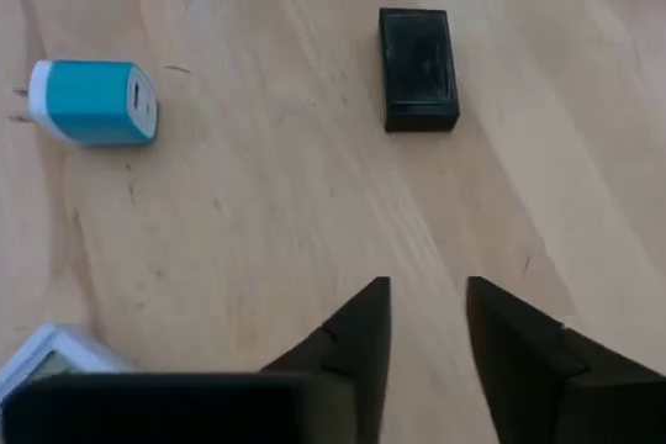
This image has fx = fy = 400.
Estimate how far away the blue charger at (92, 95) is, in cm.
16.5
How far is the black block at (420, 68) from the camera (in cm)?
19.2
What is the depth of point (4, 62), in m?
0.185
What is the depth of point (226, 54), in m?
0.198
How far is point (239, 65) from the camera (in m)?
0.197
